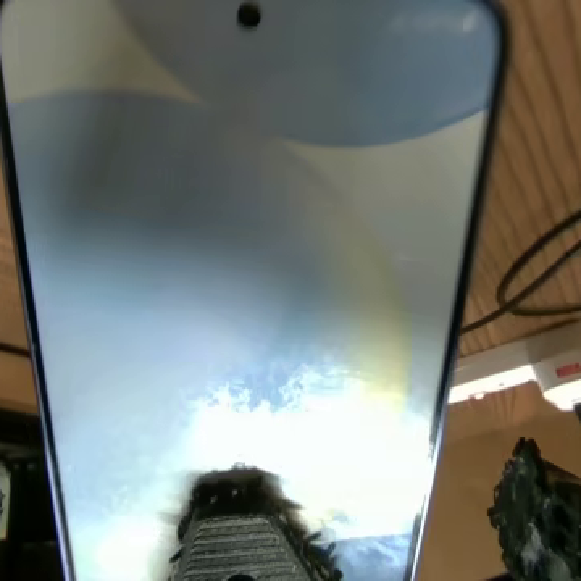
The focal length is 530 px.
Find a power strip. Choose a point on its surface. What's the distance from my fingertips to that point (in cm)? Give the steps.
Where the fingertips would meet: pixel (252, 477), depth ≈ 9.5 cm
Power strip: pixel (559, 360), depth ≈ 41.4 cm
Forward = object depth - fingertip depth = 41.4 - 9.5 = 31.9 cm
Right of the fingertips ≈ 24.0 cm
Down from the fingertips ≈ 2.1 cm
Total distance = √(forward² + right² + down²) = √(31.9² + 24.0² + 2.1²) = 40.0 cm
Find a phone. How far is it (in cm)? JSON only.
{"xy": [204, 275], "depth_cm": 7.6}
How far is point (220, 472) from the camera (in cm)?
9.9
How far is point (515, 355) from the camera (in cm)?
44.6
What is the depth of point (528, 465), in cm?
8.9
